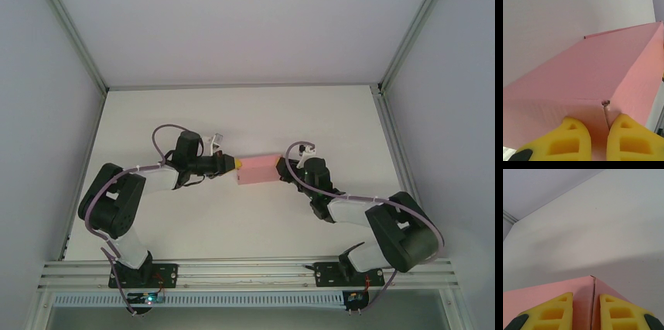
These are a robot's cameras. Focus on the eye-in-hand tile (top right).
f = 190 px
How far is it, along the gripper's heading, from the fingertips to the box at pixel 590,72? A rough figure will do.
4 cm
